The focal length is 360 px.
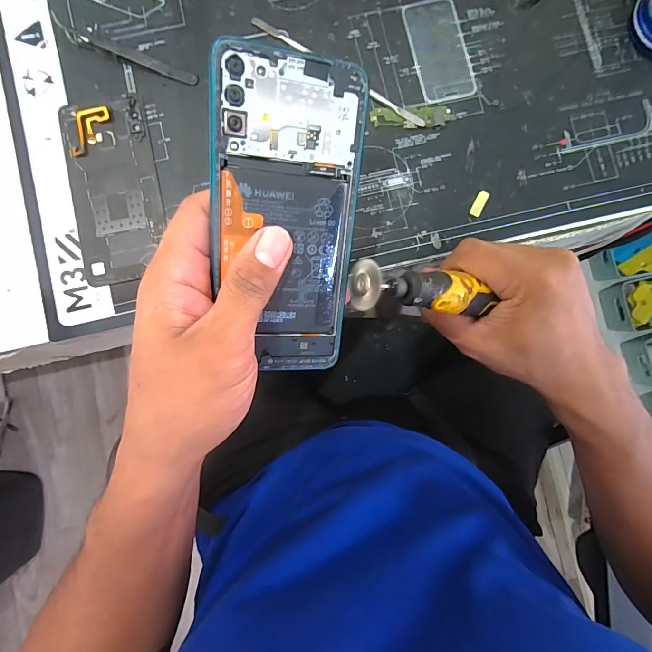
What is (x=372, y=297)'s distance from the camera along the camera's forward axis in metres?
0.183

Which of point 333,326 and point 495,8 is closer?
point 333,326

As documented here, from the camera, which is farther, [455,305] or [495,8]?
[495,8]

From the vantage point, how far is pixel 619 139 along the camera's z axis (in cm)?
30.4

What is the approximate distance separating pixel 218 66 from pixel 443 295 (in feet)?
0.518

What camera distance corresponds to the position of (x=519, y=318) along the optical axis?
218 mm

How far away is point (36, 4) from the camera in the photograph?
302 millimetres

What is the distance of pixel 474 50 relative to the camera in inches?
12.12

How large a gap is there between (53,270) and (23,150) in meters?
0.105

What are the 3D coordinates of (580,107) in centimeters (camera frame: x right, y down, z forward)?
(21.6, -18.6, 30.4)

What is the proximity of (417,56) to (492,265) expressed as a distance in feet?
0.698

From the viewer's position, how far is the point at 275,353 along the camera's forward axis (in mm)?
205

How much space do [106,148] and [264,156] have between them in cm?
20.3

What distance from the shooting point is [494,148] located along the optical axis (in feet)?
0.990

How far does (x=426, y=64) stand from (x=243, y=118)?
22.8cm

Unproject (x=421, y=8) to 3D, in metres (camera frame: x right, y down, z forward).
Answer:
(0.082, -0.274, 0.309)

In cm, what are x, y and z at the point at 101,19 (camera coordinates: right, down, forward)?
(-18.9, -25.9, 30.3)

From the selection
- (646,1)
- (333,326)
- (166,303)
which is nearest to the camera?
(166,303)

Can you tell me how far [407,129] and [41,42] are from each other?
1.030ft

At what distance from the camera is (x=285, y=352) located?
20.7 cm

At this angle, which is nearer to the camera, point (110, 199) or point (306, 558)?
point (306, 558)

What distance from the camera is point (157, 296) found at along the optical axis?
0.528 feet

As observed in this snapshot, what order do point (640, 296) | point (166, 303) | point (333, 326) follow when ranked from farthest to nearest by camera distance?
point (640, 296)
point (333, 326)
point (166, 303)
